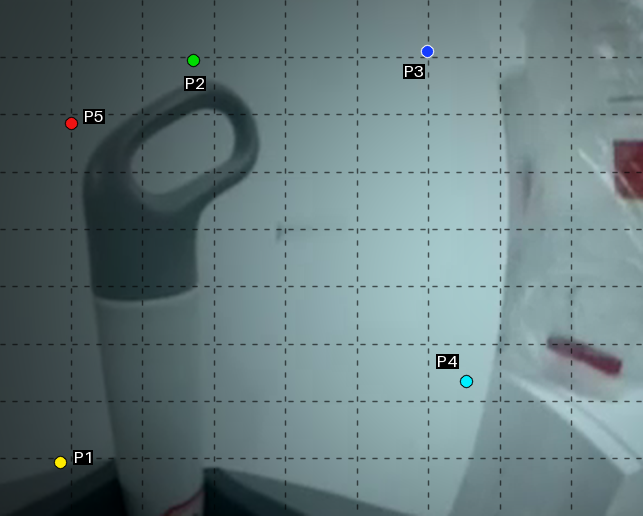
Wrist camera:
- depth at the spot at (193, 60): 193 mm
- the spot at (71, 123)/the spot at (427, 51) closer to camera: the spot at (71, 123)
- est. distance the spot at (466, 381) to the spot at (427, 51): 231 mm
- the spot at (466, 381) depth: 256 mm
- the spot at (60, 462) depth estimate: 193 mm
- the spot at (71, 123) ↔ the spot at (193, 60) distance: 96 mm
